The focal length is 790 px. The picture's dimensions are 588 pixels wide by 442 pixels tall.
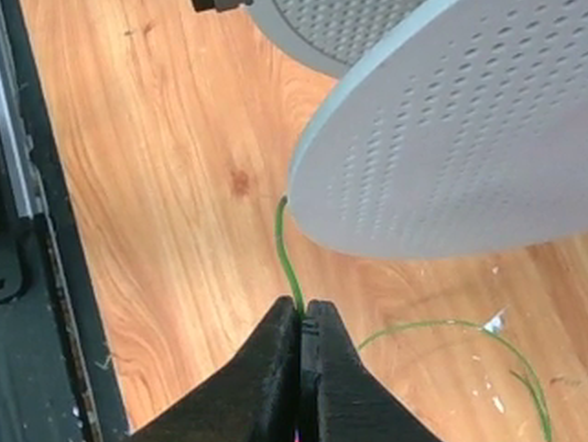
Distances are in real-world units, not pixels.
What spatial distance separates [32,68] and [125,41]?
0.08 m

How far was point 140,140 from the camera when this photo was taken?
0.52 m

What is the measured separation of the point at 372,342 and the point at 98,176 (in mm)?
215

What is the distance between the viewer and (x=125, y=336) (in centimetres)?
49.5

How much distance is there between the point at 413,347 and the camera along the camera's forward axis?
430 millimetres

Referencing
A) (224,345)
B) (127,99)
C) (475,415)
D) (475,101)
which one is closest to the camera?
(475,101)

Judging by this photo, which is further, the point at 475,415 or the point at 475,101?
the point at 475,415

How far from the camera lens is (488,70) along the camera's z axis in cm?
13.0

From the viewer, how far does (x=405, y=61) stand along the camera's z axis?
0.401 ft

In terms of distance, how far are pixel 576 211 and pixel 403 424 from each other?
0.17m

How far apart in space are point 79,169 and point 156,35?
0.10 meters

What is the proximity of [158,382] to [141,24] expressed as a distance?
23.5 centimetres

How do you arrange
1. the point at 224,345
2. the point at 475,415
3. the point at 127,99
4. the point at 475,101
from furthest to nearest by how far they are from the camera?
the point at 127,99 > the point at 224,345 > the point at 475,415 > the point at 475,101

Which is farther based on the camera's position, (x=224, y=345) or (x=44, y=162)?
(x=44, y=162)

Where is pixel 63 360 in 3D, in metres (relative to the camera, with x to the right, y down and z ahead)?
(-0.145, 0.088, 0.507)

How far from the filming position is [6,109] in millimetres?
561

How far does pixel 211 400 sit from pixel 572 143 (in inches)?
4.50

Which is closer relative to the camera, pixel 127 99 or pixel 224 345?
pixel 224 345

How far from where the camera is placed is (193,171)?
0.50 metres

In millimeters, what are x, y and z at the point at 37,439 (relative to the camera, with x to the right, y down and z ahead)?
(-160, 136, 503)

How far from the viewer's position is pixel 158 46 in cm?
52.6

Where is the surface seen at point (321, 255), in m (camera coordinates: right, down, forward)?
(0.017, 0.020, 0.458)

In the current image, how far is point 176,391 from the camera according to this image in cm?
47.5
